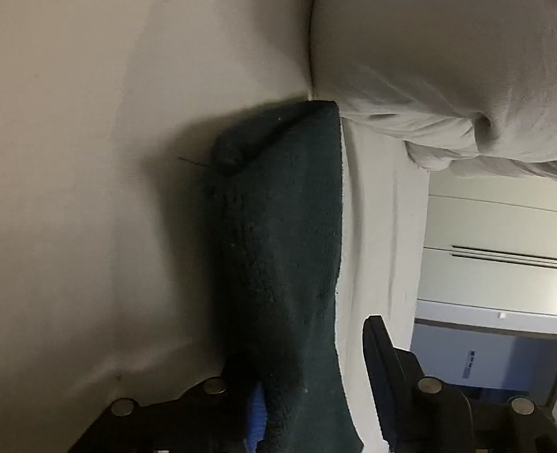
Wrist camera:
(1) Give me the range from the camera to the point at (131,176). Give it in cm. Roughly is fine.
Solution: Estimated at 8cm.
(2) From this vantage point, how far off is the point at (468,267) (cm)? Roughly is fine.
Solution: I'd say 218cm.
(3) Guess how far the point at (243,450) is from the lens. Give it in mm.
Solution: It's roughly 61mm from the lens.
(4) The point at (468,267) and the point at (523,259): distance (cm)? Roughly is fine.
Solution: Somewhere around 48cm.
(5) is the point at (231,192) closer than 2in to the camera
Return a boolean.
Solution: False
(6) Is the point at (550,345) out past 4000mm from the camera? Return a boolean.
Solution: False
